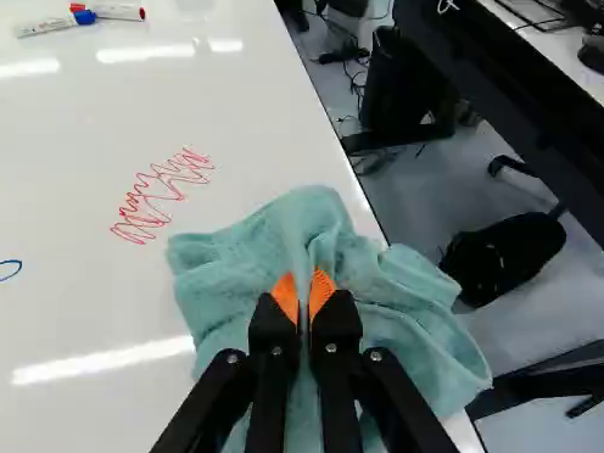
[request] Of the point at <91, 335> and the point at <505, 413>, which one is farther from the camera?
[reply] point at <505, 413>
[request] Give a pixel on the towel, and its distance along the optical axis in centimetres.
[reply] <228, 294>, 19.9 cm
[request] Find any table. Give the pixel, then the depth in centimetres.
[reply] <46, 173>, 28.9 cm
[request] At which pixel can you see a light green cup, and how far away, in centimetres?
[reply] No light green cup in view
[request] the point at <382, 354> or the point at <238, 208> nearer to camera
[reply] point at <382, 354>
